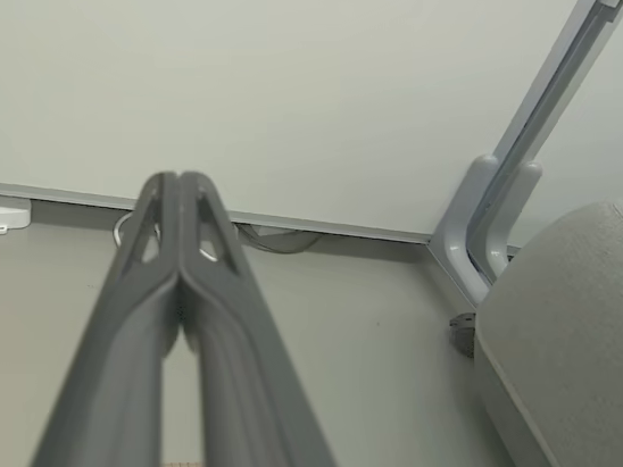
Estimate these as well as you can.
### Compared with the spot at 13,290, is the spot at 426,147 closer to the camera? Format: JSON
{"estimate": false}

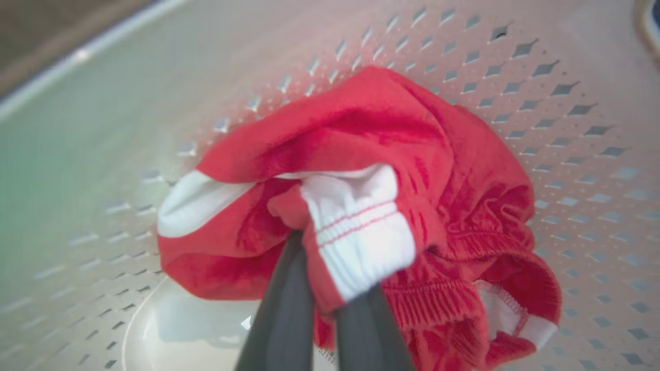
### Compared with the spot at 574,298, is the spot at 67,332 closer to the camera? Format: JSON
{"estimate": true}

